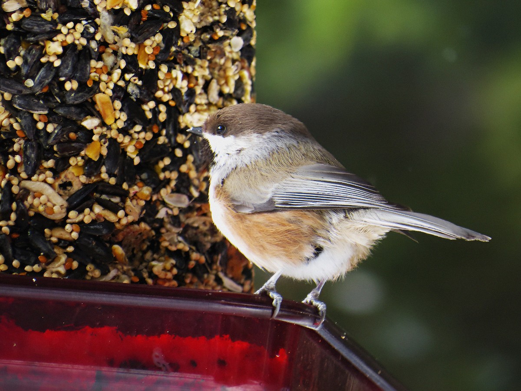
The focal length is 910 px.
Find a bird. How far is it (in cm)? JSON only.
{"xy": [298, 201], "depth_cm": 35.1}
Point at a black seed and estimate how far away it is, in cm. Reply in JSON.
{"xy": [74, 94], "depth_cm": 33.8}
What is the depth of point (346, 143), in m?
0.48
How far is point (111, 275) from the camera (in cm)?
36.1
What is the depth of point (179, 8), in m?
0.36
